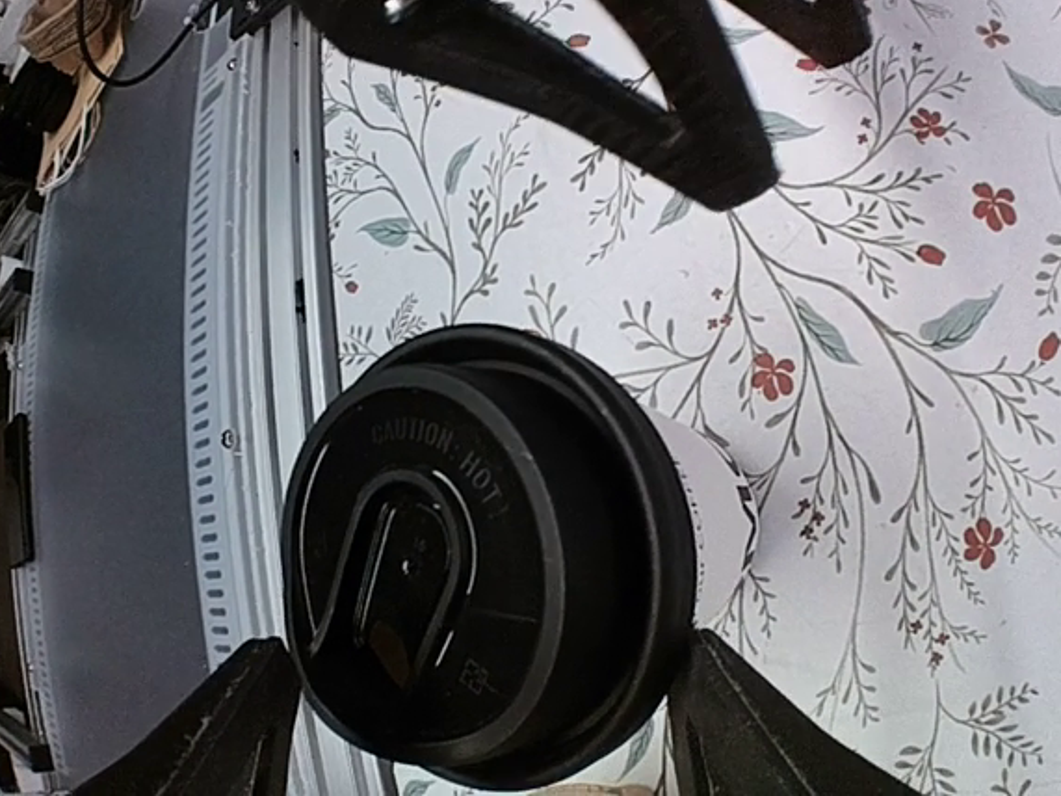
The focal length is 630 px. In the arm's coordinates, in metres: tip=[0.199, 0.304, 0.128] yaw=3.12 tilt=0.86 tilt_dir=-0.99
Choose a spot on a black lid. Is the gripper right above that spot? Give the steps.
Black lid: pixel (489, 536)
Where the gripper would land: (477, 670)
Offset right in the picture ≈ 0.005 m
Offset up in the picture ≈ 0.023 m
Picture right, in the arm's axes = (cos(yaw), sin(yaw)) = (cos(3.12), sin(3.12)) = (-1.000, 0.022)
Picture up, in the arm's axes = (-sin(yaw), cos(yaw)) = (-0.022, -1.000)
Move = offset right × picture right + offset up × picture up = 0.005 × (-1.000, 0.022) + 0.023 × (-0.022, -1.000) = (-0.006, -0.023) m
Goal = tip + move = (0.199, 0.304) + (-0.006, -0.023) = (0.193, 0.281) m
Distance to move = √((-0.006)² + (-0.023)²) = 0.024 m
Lined up (within 0.02 m)? 0.024 ≥ 0.02, so no
